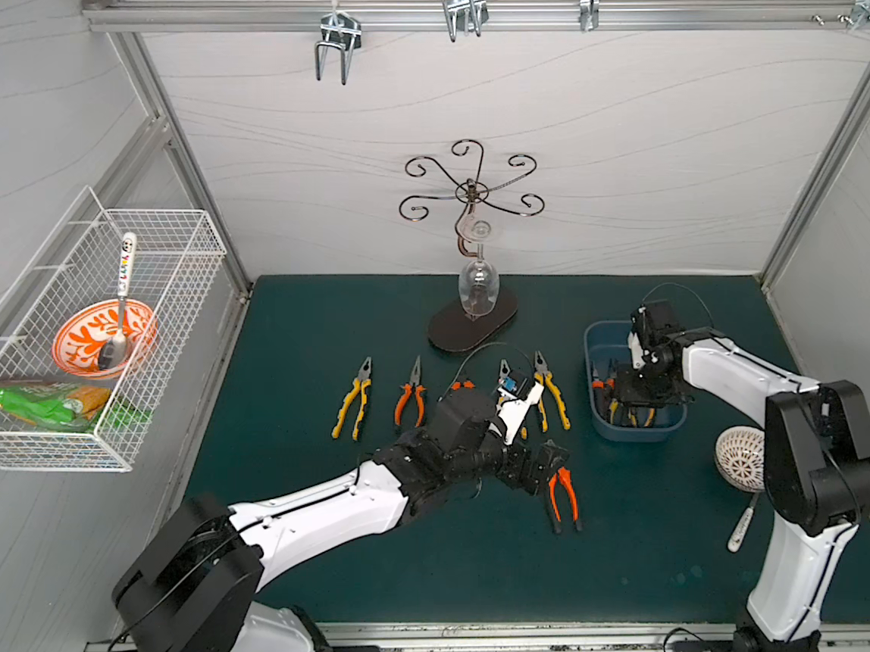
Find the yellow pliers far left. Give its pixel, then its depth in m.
(361, 385), 1.043 m
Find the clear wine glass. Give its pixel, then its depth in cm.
(477, 287), 97.7 cm
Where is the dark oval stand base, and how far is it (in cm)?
(453, 332), 112.0 cm
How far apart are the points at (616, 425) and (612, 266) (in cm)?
42.1
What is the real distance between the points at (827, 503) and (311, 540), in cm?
48.0
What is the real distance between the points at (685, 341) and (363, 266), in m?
0.766
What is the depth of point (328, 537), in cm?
52.1
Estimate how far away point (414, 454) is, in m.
0.666
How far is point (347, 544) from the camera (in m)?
0.553
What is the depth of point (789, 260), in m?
1.211
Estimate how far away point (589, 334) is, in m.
1.064
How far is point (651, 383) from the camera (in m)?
0.843
